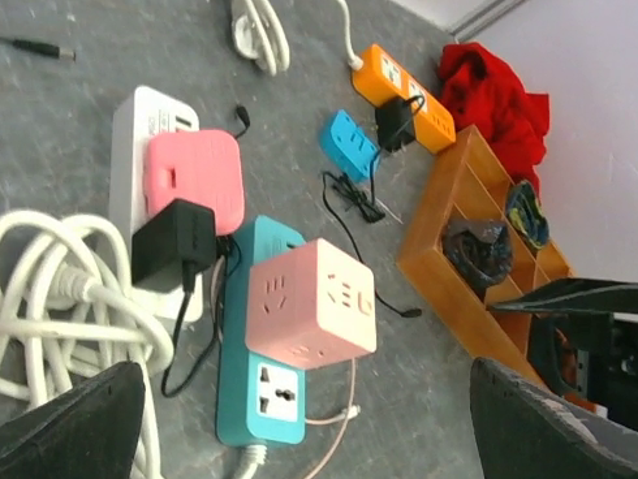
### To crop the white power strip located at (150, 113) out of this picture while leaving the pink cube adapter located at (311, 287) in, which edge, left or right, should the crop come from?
left

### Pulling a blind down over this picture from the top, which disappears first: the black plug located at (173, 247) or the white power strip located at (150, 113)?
the white power strip

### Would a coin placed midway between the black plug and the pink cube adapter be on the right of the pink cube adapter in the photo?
no

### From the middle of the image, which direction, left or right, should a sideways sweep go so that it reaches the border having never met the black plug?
right

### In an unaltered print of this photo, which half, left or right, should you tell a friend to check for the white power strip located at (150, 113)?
left

